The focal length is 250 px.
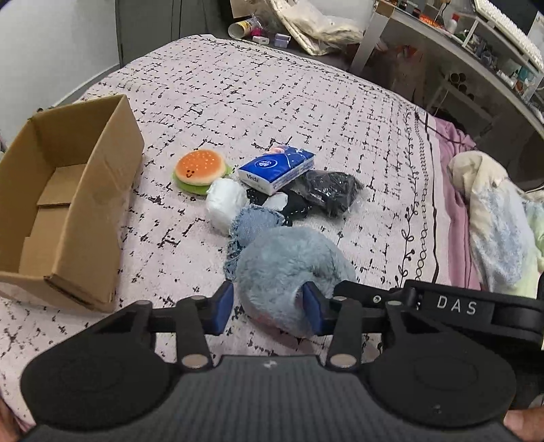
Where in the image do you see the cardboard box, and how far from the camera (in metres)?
(109, 194), 0.185 metres

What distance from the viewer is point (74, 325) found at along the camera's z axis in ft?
0.557

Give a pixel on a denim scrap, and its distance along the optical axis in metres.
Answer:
[252, 223], 0.206 metres

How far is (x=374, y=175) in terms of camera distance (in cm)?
30.9

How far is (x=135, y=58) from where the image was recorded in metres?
1.153

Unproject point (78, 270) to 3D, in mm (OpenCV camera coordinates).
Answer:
(-128, 29, 133)

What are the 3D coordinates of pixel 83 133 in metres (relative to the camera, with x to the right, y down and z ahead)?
(-0.221, -0.111, 0.224)

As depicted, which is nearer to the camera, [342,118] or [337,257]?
[337,257]

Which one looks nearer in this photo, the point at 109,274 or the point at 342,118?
the point at 109,274

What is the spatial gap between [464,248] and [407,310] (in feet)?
0.951

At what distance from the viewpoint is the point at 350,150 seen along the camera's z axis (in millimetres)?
332

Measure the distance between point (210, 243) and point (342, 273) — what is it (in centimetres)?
12.8

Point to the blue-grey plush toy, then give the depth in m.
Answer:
(289, 269), 0.146 m

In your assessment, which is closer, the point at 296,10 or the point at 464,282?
the point at 464,282

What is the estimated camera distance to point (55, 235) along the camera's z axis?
8.24 inches

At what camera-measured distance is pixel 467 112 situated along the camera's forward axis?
73.6 centimetres

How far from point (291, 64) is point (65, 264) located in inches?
22.64

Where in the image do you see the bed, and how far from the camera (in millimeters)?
[306,102], 401 millimeters

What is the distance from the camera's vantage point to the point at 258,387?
0.051 m

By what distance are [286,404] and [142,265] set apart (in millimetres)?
209

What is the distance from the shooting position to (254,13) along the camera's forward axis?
0.652m
